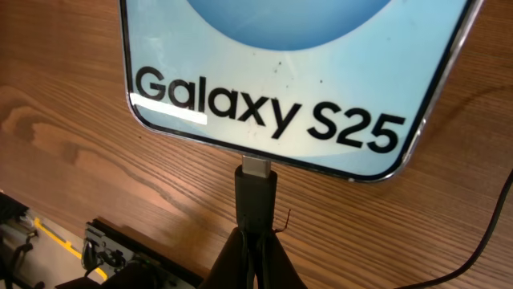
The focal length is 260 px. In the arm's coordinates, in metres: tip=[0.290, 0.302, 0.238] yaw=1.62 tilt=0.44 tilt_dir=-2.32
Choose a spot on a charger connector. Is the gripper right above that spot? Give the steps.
Charger connector: pixel (256, 193)
Spot straight below the gripper: (316, 149)
Error right in the image ≈ 0.003 m
Error up in the image ≈ 0.020 m (measured parallel to the ground, though from here the point appears below the landing spot)
Image right, in the arm's axes = (cos(yaw), sin(yaw)) = (cos(1.62), sin(1.62)) = (-0.049, 0.999)
Image up, in the arm's axes = (-sin(yaw), cos(yaw)) = (-0.999, -0.049)
Move = error right × image right + error up × image up = 0.003 × (-0.049, 0.999) + 0.020 × (-0.999, -0.049) = (-0.020, 0.002) m
New position = tip + move = (0.290, 0.302) + (-0.020, 0.002) = (0.270, 0.304) m
Distance to move = √((-0.020)² + 0.002²) = 0.02010 m
Lined up (within 0.02 m)? 0.02010 ≥ 0.02, so no
